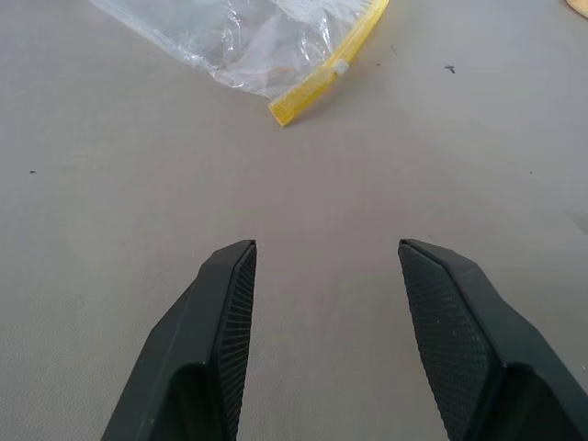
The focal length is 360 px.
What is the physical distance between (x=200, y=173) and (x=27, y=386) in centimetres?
9.2

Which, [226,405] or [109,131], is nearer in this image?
[226,405]

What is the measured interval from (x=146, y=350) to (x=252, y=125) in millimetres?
133

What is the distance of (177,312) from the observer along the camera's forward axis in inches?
2.66

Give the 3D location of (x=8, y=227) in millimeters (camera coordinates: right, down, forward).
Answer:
(-101, 2, 127)

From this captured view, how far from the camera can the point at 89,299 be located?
11.8cm

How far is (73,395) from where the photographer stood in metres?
0.104

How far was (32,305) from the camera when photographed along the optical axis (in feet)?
0.377

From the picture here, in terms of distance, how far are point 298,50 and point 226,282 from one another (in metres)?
0.175

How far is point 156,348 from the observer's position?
6.1 cm

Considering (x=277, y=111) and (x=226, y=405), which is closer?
(x=226, y=405)

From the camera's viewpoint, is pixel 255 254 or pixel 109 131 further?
pixel 109 131

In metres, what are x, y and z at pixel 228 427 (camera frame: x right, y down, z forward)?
(-0.012, 0.038, 0.066)

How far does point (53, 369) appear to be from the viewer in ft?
0.350

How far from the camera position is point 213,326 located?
0.063 metres

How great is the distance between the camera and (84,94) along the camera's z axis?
0.165 metres

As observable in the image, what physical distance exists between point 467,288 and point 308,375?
1.88 inches

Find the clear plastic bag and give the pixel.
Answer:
(267,41)
